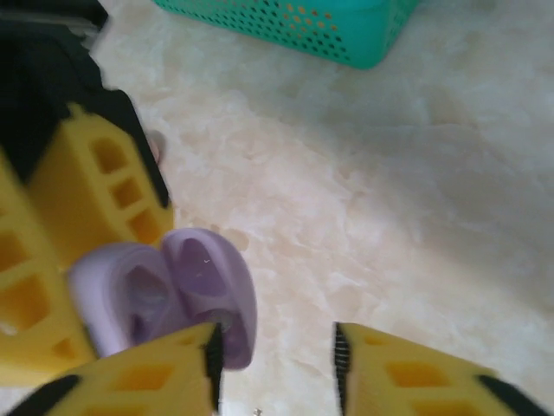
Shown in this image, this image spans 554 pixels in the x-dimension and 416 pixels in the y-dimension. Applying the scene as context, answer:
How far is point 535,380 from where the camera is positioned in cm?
19.1

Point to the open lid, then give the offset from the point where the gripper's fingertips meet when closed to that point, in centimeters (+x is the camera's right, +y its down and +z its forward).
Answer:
(212, 291), offset (-1.9, -1.3, 0.2)

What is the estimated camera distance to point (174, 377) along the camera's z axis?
64mm

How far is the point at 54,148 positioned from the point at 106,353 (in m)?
0.057

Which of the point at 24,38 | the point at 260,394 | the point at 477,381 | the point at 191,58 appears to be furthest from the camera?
the point at 191,58

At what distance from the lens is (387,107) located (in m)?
0.272

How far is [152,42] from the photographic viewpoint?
392 millimetres

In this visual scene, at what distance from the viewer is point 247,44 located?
13.49 inches

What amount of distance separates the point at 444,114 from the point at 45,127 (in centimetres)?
25.5

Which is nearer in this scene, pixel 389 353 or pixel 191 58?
pixel 389 353

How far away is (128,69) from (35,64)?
344mm

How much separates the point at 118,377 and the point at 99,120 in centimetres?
7.1

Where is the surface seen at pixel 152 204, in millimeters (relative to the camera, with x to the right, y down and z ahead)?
(-40, -2, 110)

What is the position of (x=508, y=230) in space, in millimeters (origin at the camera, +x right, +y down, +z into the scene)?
(149, 12, 218)

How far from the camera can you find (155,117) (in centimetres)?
35.2

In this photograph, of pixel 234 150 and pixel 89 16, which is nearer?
pixel 89 16

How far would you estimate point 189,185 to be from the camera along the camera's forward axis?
31.1 centimetres

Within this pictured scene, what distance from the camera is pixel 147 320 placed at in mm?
86
